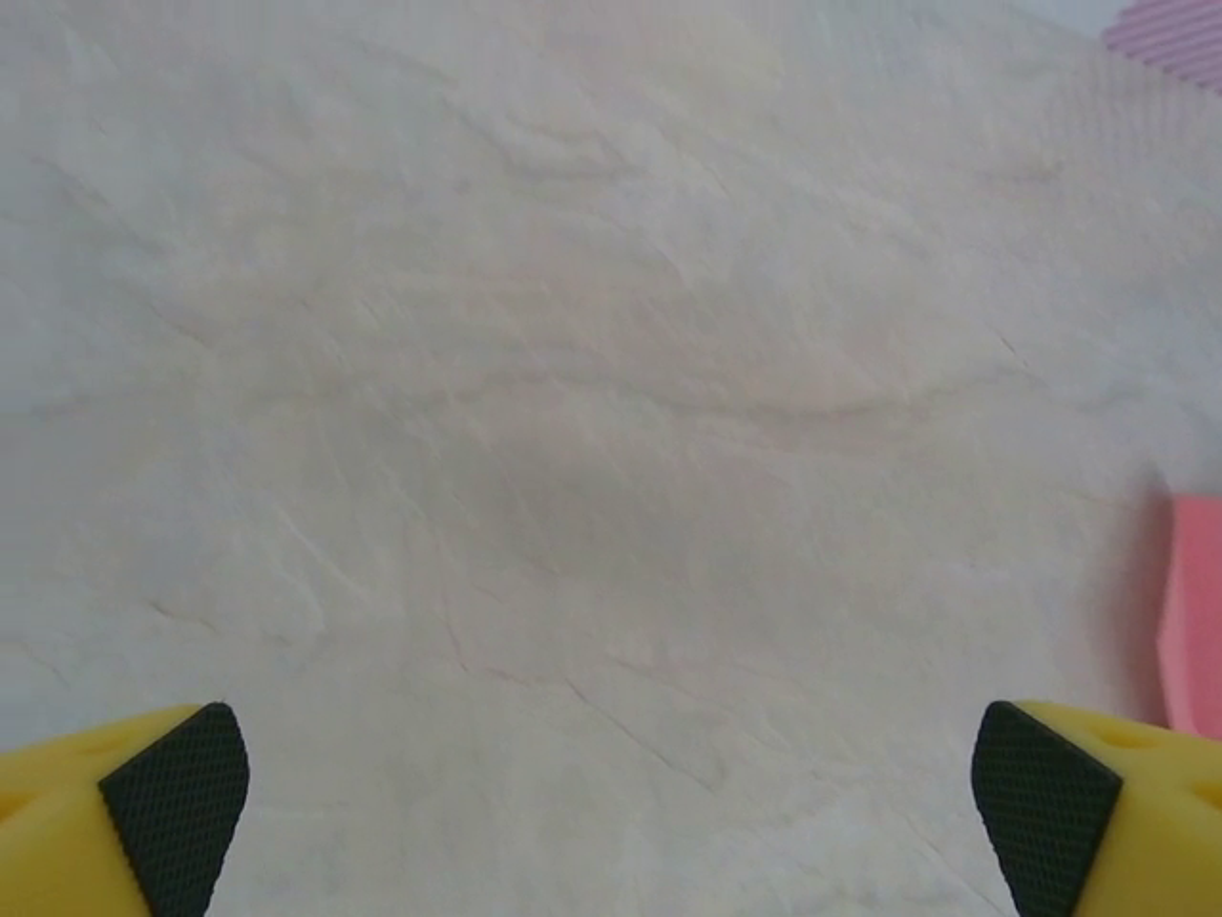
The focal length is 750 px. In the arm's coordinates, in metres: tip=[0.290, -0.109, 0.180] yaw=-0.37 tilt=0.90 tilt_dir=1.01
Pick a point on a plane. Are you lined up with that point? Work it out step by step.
Plane: pixel (1198, 612)
Going straight down, the gripper lands at: (485, 779)
Error right in the picture ≈ 0.288 m
Error up in the picture ≈ 0.061 m
Picture right, in the arm's axes = (cos(yaw), sin(yaw)) = (cos(-0.37), sin(-0.37)) = (0.932, -0.362)
Picture up, in the arm's axes = (-sin(yaw), cos(yaw)) = (0.362, 0.932)
Move = error right · picture right + error up · picture up = 0.288 · (0.932, -0.362) + 0.061 · (0.362, 0.932) = (0.290, -0.047) m
Goal = tip + move = (0.290, -0.109) + (0.290, -0.047) = (0.580, -0.156) m
Length of the move = √(0.290² + (-0.047)²) = 0.294 m
Lined up (within 0.02 m)? 0.294 ≥ 0.02, so no
